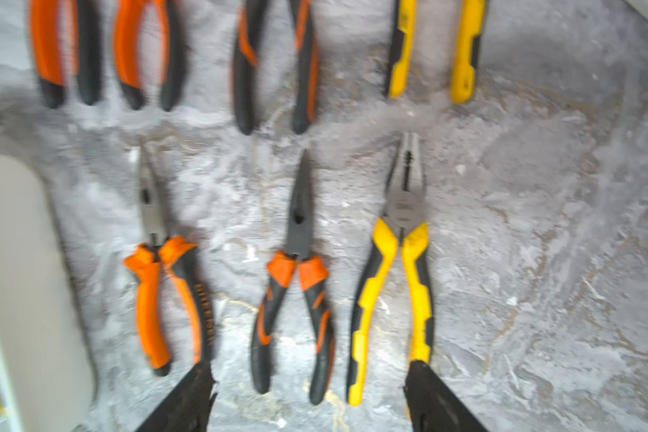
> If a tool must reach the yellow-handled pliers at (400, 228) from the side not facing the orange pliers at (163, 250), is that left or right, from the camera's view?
right
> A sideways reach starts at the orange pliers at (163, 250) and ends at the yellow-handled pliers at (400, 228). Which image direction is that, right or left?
right
